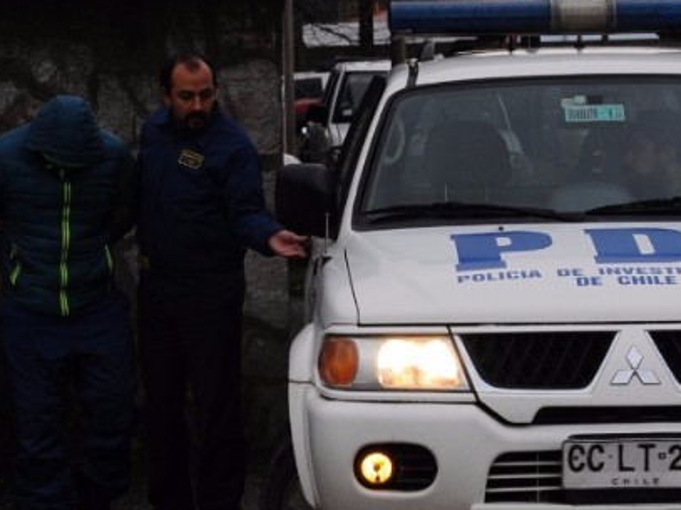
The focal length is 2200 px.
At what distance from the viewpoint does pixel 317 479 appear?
18.8 ft

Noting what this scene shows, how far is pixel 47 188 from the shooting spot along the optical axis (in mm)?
8200

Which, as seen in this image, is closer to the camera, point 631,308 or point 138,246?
point 631,308

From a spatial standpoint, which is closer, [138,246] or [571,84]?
[571,84]

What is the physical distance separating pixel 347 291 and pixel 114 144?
2.52 meters

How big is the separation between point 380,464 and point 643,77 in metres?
2.02

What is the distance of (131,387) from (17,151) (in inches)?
39.1

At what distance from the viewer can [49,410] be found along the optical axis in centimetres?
824

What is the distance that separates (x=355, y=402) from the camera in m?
5.67

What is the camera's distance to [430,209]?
670 centimetres

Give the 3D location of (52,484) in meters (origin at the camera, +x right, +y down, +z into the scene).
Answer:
(-1.08, 0.86, 8.21)

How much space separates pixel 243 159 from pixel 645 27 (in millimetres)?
1664

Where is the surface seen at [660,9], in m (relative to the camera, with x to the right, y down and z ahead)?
(1.24, -0.95, 8.53)

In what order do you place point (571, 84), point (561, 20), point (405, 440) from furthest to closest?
point (561, 20)
point (571, 84)
point (405, 440)

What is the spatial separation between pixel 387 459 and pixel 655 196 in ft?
4.84

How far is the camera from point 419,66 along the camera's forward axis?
25.0 feet

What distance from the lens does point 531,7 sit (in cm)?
846

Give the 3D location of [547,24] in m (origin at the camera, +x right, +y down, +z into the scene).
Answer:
(0.79, -0.88, 8.40)

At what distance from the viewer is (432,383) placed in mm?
5653

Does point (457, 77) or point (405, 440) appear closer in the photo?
point (405, 440)

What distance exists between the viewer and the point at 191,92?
822 cm

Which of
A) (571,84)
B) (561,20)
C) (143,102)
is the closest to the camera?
(571,84)

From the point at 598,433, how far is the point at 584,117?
161 cm
